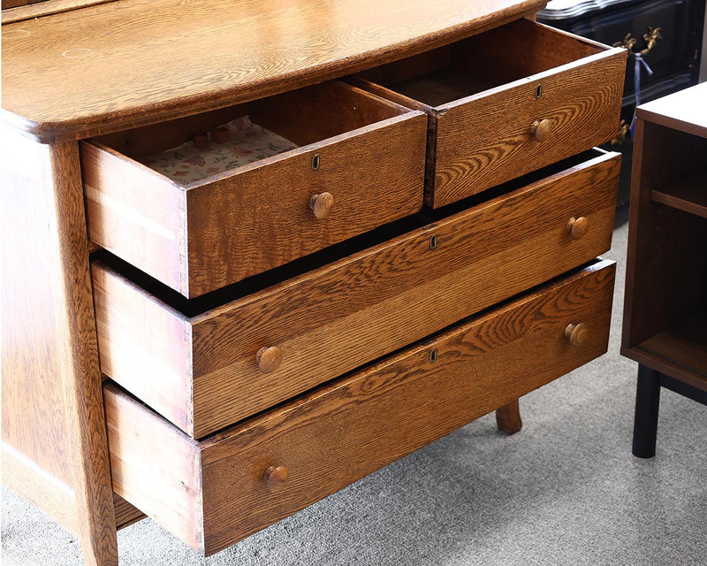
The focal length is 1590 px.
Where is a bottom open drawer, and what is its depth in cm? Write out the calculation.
Location: (352, 416)
Endpoints: (129, 501), (610, 314)
Apparent size = sqrt((610 - 129)^2 + (501 - 314)^2) = 516 px
Real size: about 92.2 cm
Distance = focal length * real size / apparent size = 1590 * 92.2 / 516 = 284.1 cm
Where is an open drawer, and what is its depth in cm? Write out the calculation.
Location: (343, 302)
Endpoints: (110, 377), (611, 210)
Apparent size = sqrt((611 - 110)^2 + (377 - 210)^2) = 528 px
Real size: about 91.8 cm
Distance = focal length * real size / apparent size = 1590 * 91.8 / 528 = 276.4 cm
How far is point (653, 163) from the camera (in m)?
3.21
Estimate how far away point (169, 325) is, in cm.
254.9
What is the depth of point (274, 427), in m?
2.72
